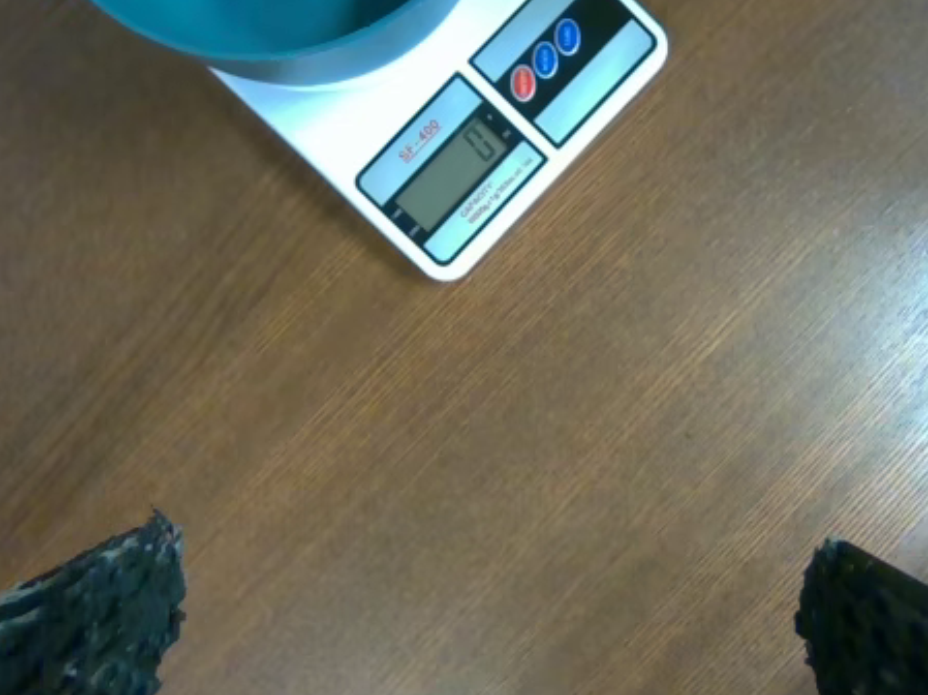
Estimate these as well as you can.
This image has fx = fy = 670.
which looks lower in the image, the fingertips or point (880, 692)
point (880, 692)

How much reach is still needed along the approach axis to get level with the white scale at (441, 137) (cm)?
23.3

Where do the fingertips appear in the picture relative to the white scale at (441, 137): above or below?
below

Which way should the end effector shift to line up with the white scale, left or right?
left

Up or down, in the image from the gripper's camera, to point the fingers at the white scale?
up

